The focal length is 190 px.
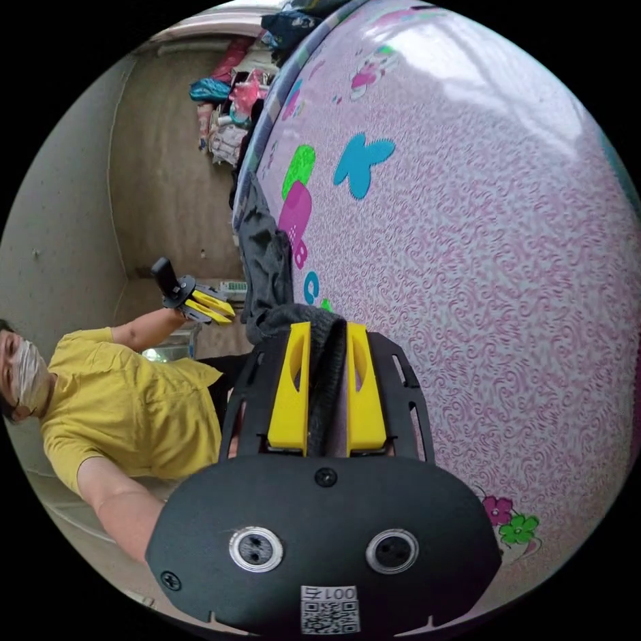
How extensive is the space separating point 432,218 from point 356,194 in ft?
0.37

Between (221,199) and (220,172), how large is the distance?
50.1 centimetres

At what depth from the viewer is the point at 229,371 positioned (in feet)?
2.33

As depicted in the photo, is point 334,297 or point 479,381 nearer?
point 479,381

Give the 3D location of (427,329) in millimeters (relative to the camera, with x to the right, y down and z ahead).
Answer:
(84, 6, 136)

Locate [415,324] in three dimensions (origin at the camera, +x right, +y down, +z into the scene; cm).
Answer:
(7.8, 0.3, 14.6)

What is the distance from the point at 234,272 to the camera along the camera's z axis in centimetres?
393.5

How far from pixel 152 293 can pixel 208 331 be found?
5.162 feet

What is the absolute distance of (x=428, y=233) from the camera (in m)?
0.13

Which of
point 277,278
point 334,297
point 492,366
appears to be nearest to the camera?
point 492,366

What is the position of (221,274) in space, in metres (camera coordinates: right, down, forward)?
(-2.186, -1.022, 3.881)

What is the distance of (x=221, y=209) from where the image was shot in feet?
9.29

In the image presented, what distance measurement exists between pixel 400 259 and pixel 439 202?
6.0cm

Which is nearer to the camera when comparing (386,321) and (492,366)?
(492,366)

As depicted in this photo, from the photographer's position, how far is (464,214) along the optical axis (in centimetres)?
10.3

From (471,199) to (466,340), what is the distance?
0.10m

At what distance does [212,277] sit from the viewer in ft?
12.66

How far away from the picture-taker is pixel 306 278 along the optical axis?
1.019 ft

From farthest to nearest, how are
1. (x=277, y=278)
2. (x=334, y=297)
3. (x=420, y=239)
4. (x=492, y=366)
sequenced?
(x=277, y=278) > (x=334, y=297) > (x=420, y=239) > (x=492, y=366)

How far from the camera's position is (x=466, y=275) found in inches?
4.24

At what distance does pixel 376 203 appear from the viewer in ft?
0.58

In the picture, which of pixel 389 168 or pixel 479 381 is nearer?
pixel 479 381

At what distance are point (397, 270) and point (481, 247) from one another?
7.5cm
